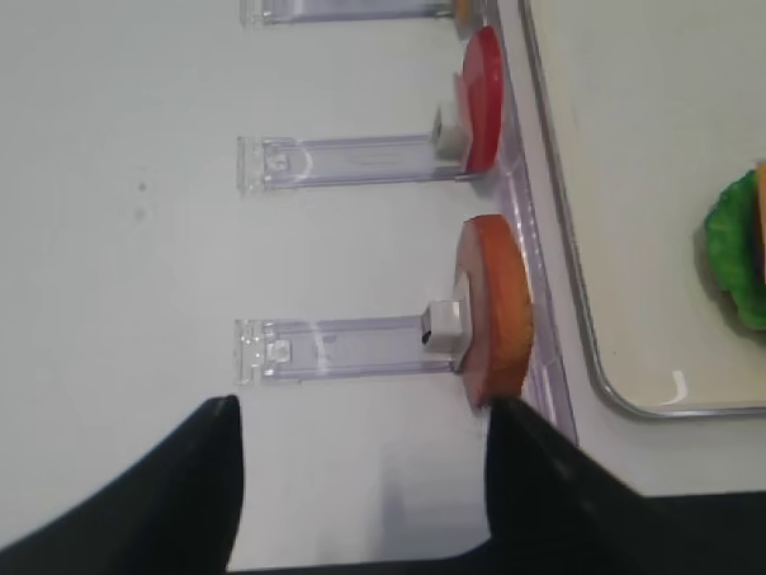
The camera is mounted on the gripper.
<question>Given the gripper's current pointing direction, how far ahead of the fingertips is the white tray @ column 652, row 85?
A: 73 cm
B: 50 cm
C: 35 cm
D: 107 cm</question>
<answer>C</answer>
<question>What horizontal-and-vertical displacement aligns the gripper with the white tray @ column 652, row 85?
A: right 20 cm / up 4 cm
B: right 20 cm / down 4 cm
C: left 20 cm / up 4 cm
D: left 20 cm / down 4 cm</question>
<answer>A</answer>
